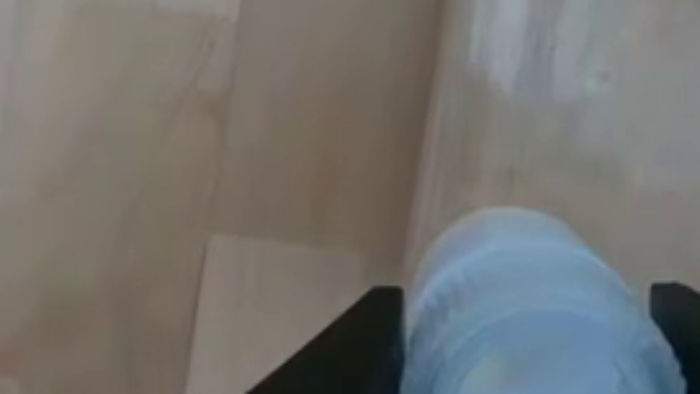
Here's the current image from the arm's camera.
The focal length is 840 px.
Which is further into the scene, the point at (552,294) or the point at (616,63)? Reply in plain English.
As for the point at (552,294) and the point at (616,63), the farther away is the point at (616,63).
What is the distance between the camera and the small whitish ribbed-cap medicine bottle at pixel (515,384)? [mm] Reply in plain English.
As far as I can tell, the small whitish ribbed-cap medicine bottle at pixel (515,384) is 87 millimetres from the camera.
What depth would a depth sensor at the camera report for the point at (189,88)? [mm] Reply in plain English.
The depth of the point at (189,88) is 192 millimetres.
